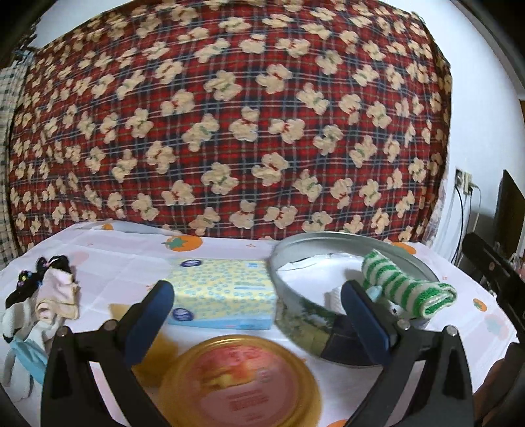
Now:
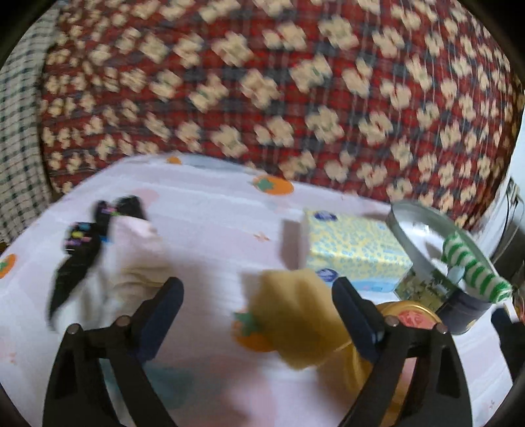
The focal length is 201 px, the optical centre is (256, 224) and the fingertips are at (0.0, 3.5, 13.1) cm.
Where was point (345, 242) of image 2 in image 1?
[192, 283]
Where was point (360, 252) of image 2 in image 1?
[205, 290]
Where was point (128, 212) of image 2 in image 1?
[58, 266]
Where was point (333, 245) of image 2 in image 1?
[179, 286]
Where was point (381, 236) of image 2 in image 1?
[243, 274]
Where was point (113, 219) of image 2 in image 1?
[47, 270]
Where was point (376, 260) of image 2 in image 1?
[224, 297]
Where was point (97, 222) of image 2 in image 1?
[38, 272]
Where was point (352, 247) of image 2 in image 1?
[198, 287]
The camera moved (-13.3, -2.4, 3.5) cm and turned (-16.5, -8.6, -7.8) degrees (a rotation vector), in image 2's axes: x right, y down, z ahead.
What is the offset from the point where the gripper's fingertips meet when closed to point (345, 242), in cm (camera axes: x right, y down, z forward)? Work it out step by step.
Same point in image 1: (192, 283)
Lens distortion: too large to triangulate
Depth ≈ 19.1 cm
Right of the camera ≈ 9.1 cm
Down from the camera ≈ 1.8 cm
Offset = (right, down, depth) - fingertips = (9.1, 1.8, 19.1) - (0.0, 3.5, 13.1) = (9.1, -1.7, 6.0) cm
If I closed now, would that point be between the fingertips? no
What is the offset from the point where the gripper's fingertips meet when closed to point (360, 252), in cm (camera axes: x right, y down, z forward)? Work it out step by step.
Same point in image 1: (205, 290)
Lens distortion: too large to triangulate
Depth ≈ 18.2 cm
Right of the camera ≈ 10.5 cm
Down from the camera ≈ 2.8 cm
Offset = (right, down, depth) - fingertips = (10.5, 2.8, 18.2) - (0.0, 3.5, 13.1) = (10.5, -0.7, 5.1) cm
If I closed now, would that point be between the fingertips? no
